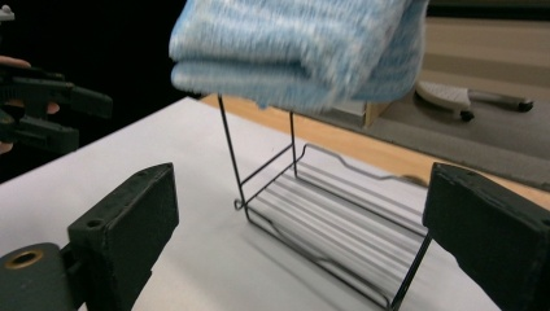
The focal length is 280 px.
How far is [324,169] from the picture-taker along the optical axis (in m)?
0.444

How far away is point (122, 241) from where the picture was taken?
0.065 metres

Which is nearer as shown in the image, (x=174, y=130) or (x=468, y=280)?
(x=468, y=280)

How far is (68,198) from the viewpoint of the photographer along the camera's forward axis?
448 mm

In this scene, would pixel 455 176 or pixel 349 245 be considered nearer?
pixel 455 176

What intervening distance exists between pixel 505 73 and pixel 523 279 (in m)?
1.384

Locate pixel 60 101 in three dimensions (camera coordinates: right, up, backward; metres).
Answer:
(-0.223, 0.057, -0.292)

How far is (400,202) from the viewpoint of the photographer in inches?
14.74

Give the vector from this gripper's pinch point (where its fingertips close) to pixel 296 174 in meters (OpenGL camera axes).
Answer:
(0.025, -0.020, -0.319)

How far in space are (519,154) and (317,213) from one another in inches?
56.12

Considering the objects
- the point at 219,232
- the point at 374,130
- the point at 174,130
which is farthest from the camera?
the point at 374,130

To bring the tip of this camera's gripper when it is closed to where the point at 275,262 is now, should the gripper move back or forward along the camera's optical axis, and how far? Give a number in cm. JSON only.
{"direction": "forward", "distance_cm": 21.1}

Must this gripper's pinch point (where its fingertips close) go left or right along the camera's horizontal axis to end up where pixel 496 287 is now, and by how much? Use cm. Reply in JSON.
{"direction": "right", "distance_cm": 4.6}

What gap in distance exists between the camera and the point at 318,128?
575 mm

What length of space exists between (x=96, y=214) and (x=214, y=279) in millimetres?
279

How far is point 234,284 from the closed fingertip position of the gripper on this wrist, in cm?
24.0

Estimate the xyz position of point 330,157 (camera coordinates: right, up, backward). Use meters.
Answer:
(0.093, -0.002, -0.467)

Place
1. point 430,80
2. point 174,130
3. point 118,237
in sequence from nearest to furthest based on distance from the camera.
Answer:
point 118,237 < point 174,130 < point 430,80

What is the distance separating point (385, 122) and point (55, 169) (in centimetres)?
156.2

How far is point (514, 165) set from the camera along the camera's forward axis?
1246 mm

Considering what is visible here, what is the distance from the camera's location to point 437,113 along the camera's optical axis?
1652 millimetres

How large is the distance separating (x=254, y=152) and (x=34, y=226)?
0.345 meters

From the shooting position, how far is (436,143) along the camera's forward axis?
143.3 cm

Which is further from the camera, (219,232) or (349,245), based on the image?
(219,232)

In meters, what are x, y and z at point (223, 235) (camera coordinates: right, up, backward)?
(-0.064, -0.101, -0.361)

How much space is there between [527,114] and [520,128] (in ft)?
0.585

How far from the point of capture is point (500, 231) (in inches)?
2.66
